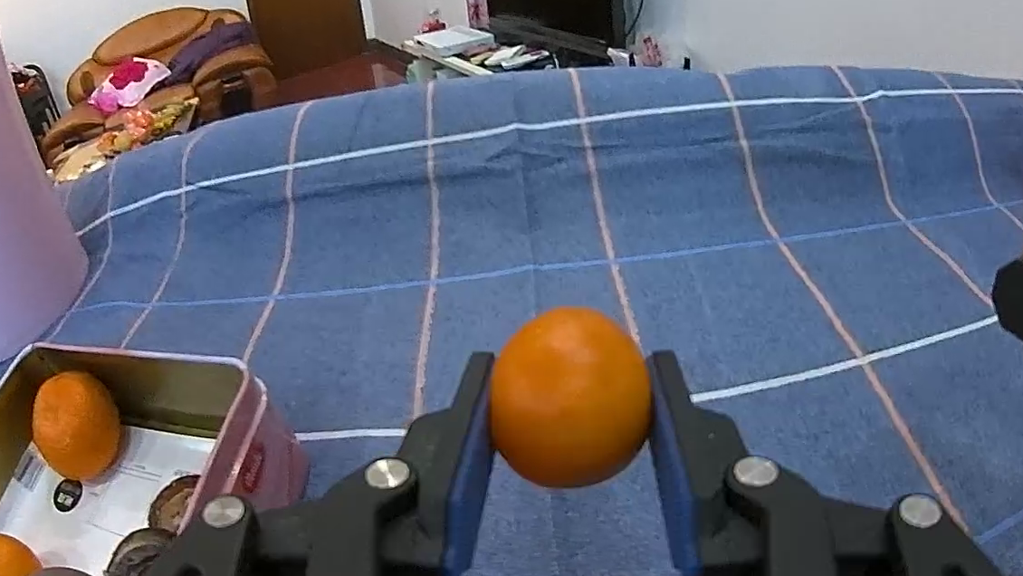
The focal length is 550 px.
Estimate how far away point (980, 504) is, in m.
0.13
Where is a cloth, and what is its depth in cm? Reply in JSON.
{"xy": [348, 244], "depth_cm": 28.5}
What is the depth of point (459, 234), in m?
0.29
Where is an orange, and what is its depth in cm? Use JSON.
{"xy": [569, 391], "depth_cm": 9.8}
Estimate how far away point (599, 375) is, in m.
0.10
